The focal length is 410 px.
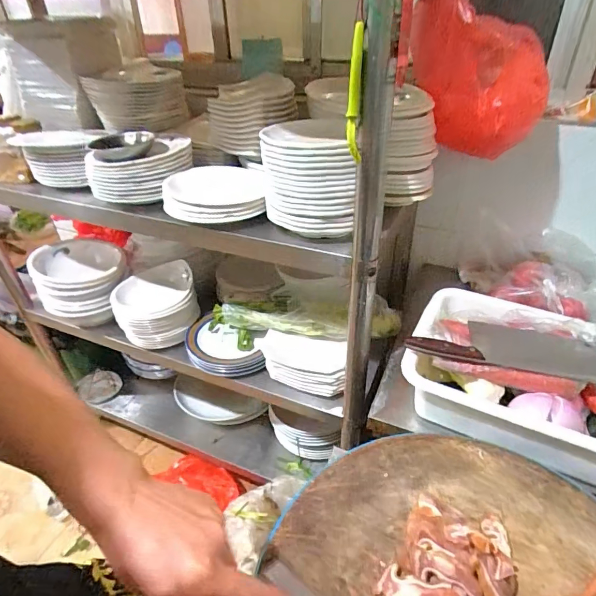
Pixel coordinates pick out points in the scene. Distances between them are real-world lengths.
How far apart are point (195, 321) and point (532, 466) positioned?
82.2 centimetres

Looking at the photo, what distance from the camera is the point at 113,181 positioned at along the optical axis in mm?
851

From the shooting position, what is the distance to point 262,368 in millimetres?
1013

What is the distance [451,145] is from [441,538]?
66.6cm

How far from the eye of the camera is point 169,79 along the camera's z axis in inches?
37.39

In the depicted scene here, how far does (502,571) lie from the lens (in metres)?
0.390

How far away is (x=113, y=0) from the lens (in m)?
1.124

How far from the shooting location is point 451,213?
1040mm

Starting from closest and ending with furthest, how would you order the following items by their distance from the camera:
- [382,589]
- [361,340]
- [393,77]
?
[382,589] < [393,77] < [361,340]

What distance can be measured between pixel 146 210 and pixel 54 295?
0.460 metres

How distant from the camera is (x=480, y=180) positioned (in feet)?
3.222

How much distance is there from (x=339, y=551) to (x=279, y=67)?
1.029 m

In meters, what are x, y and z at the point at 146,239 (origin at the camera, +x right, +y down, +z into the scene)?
(-0.425, -0.165, 1.140)

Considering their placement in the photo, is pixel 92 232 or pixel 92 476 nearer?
pixel 92 476

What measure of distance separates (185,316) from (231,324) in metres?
0.117

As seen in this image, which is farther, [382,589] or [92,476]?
[382,589]

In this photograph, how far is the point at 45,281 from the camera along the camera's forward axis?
3.519 ft

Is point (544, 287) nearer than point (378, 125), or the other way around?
point (378, 125)

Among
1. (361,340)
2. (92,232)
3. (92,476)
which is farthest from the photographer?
(92,232)

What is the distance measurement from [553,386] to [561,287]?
29.5 centimetres

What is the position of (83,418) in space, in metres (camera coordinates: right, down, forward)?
(-0.181, 0.102, 0.344)

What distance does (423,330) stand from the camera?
72.4 centimetres

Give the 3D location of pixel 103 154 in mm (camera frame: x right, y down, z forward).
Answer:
(-402, -296, 840)
